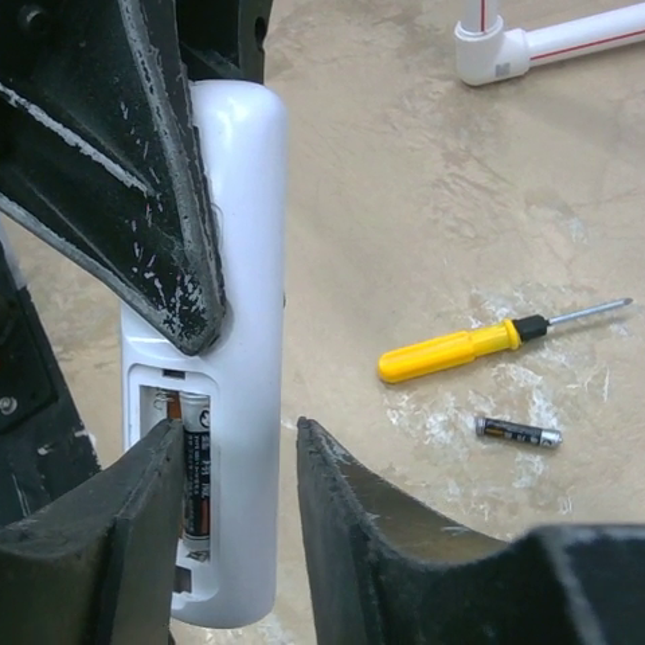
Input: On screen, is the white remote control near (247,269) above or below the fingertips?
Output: above
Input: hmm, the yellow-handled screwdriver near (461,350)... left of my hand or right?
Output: right
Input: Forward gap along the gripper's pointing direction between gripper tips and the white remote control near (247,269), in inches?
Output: 0.8 in
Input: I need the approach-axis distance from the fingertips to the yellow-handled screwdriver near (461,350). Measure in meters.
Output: 0.142 m
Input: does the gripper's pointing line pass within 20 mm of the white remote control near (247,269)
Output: no
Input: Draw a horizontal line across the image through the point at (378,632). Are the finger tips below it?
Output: no
